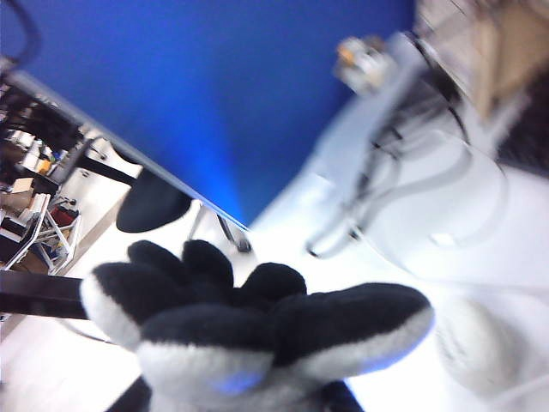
[request] I want to know how far the spot at (512, 117) is from the camera. Use a full sentence.
[reply] The spot at (512, 117) lies at roughly 43.3 cm from the camera.
[request] Tell me the distance between the spot at (446, 154) and the spot at (512, 117). Use a full sentence.
[reply] The distance of the spot at (446, 154) from the spot at (512, 117) is about 7.7 cm.
[request] whats closer to the camera the spot at (33, 320) or the spot at (446, 154)
Use a full sentence.
[reply] Between the spot at (446, 154) and the spot at (33, 320), the nearer to the camera turns out to be the spot at (446, 154).
[request] The spot at (526, 137) or the spot at (14, 329): which one is farther away from the camera? Use a full sentence.
[reply] Comparing the spot at (14, 329) and the spot at (526, 137), the more distant object is the spot at (14, 329).
[request] the depth at the spot at (453, 203)? Use a full sentence.
[reply] In this image, the depth of the spot at (453, 203) is roughly 42.8 cm.
